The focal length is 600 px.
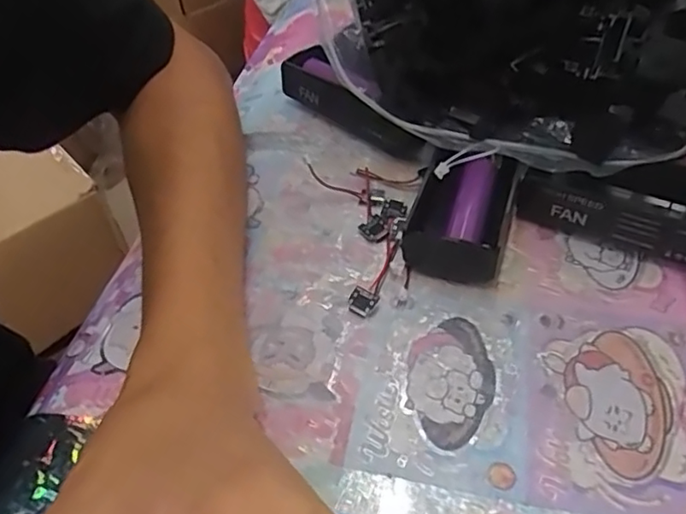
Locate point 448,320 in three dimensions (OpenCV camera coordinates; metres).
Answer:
(0.048, 0.029, 0.271)

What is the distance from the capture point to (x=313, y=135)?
1.210ft

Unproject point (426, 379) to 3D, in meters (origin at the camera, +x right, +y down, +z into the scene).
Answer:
(0.035, 0.051, 0.249)

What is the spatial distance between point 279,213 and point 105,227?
0.68 m

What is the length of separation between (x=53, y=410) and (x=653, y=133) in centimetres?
30.9

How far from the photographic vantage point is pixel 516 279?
28.4cm

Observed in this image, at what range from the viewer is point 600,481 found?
21.8cm

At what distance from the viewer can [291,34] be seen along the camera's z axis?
0.50m

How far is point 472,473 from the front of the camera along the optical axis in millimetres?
223

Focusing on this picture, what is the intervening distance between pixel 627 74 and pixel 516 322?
0.14 m

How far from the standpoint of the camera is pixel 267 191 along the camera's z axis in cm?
33.8

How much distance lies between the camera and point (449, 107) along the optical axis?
32.3 cm

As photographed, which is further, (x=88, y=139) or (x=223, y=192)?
(x=88, y=139)

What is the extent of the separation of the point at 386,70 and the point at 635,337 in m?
0.18

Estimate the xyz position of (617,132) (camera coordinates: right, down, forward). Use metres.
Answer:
(0.139, -0.063, 0.309)

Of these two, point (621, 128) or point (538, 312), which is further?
point (621, 128)

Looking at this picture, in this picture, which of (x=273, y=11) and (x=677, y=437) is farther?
(x=273, y=11)

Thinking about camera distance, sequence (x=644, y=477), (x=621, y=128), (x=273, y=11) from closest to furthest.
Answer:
(x=644, y=477) < (x=621, y=128) < (x=273, y=11)

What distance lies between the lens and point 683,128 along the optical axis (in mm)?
289

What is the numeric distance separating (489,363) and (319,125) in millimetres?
193

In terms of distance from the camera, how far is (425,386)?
247 mm

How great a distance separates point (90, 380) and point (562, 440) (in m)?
0.20

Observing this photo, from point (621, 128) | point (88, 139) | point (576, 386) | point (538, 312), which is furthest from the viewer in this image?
point (88, 139)
